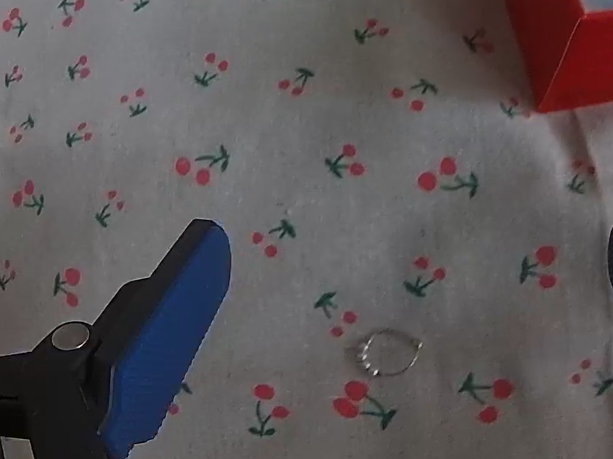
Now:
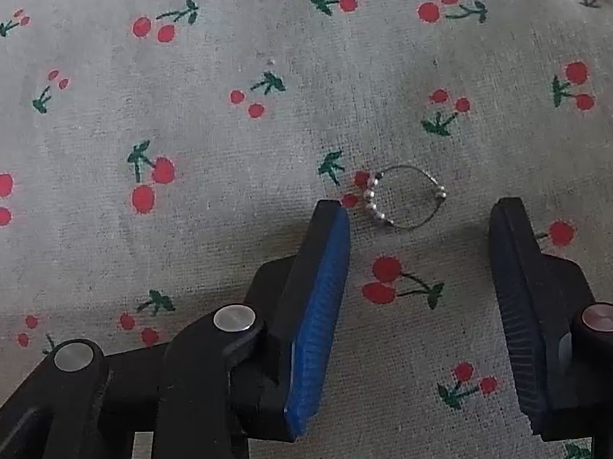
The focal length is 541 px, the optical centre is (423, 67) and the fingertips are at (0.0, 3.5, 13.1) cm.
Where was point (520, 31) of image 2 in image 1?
[503, 212]
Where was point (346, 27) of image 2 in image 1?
[352, 190]
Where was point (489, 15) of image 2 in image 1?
[479, 191]
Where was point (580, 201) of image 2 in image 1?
[521, 366]
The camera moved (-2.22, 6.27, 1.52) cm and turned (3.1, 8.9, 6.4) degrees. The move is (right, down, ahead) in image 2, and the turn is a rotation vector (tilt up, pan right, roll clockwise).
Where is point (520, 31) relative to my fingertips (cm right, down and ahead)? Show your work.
In image 1: (503, 212)
Lens distortion: small
Without the rotation = (503, 212) rotated by (-3.1, -8.9, -6.4) degrees = (436, 236)
Disparity in y = 236 - 31 = 205 px
Pixels from centre = 236 - 67 = 169 px
Depth = (focal length * move down - pixels from centre * move ahead) / disparity = (541 * 6.27 - 169 * 1.52) / 205 = (3392.07 - 256.88) / 205 = 3135.19 / 205 = 15.3 cm
Right of the camera = (x - centre x) * depth / focal length = (520 - 423) * 15.3 / 541 = 2.7 cm
Down from the camera = (y - centre y) * depth / focal length = (31 - 67) * 15.3 / 541 = -1.0 cm
Offset = (right, down, depth) - fingertips = (2.7, -1.0, 15.3) - (0.0, 3.5, 13.1) = (2.7, -4.5, 2.2) cm
Is that point where the fingertips would close? no
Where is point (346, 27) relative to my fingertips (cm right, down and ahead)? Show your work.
In image 1: (352, 190)
Lens distortion: small
Without the rotation = (352, 190) rotated by (-3.1, -8.9, -6.4) degrees = (279, 238)
Disparity in y = 238 - 27 = 211 px
Pixels from centre = 238 - 67 = 171 px
Depth = (focal length * move down - pixels from centre * move ahead) / disparity = (541 * 6.27 - 171 * 1.52) / 211 = (3392.07 - 259.92) / 211 = 3132.15 / 211 = 14.8 cm
Right of the camera = (x - centre x) * depth / focal length = (346 - 423) * 14.8 / 541 = -2.1 cm
Down from the camera = (y - centre y) * depth / focal length = (27 - 67) * 14.8 / 541 = -1.1 cm
Offset = (right, down, depth) - fingertips = (-2.1, -1.1, 14.8) - (0.0, 3.5, 13.1) = (-2.1, -4.6, 1.7) cm
Is that point where the fingertips would close? no
